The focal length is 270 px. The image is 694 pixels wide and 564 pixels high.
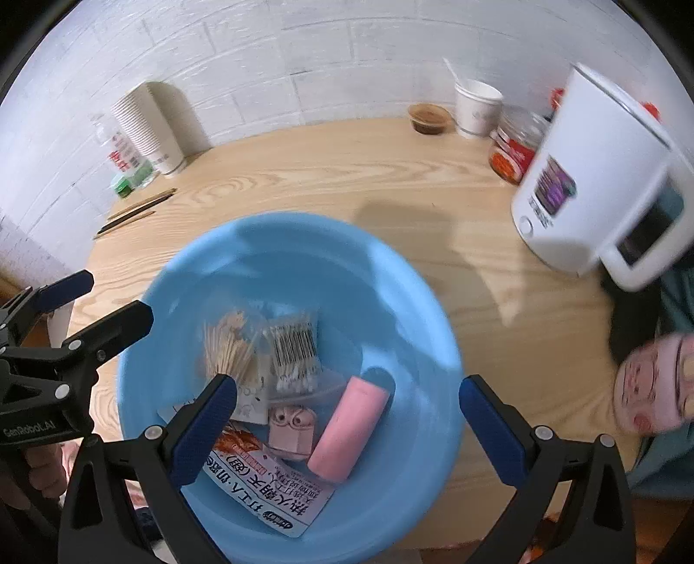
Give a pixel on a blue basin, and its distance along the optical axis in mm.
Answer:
[304,260], 208 mm

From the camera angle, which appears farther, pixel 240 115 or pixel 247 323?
pixel 240 115

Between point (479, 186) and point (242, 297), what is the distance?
11.95 inches

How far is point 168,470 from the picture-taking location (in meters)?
0.051

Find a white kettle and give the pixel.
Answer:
(599, 174)

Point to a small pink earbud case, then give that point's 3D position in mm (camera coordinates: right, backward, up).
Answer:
(289, 432), at (-43, -184, -108)

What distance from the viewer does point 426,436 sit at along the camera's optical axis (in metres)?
0.135

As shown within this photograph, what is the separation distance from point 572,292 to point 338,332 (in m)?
0.252

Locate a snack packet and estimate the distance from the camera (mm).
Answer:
(269,490), 152 mm

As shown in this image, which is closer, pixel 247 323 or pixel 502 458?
pixel 502 458

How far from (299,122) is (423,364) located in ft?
1.451

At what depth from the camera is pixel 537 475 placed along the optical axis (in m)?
0.045

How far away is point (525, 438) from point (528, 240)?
0.257 meters

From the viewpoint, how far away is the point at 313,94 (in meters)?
0.352

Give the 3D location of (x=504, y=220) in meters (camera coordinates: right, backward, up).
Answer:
(0.185, -0.264, 0.085)

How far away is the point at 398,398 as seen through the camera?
18.2 centimetres

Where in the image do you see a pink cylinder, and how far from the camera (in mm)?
(351, 427), 176 mm

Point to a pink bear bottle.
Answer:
(651, 382)

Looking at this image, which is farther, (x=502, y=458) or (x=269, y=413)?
(x=269, y=413)

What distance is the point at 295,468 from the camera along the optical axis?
0.184 metres

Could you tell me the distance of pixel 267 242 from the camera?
0.202 metres

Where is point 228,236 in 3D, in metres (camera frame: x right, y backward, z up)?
(-0.093, -0.196, 0.045)

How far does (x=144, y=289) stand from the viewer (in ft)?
0.986
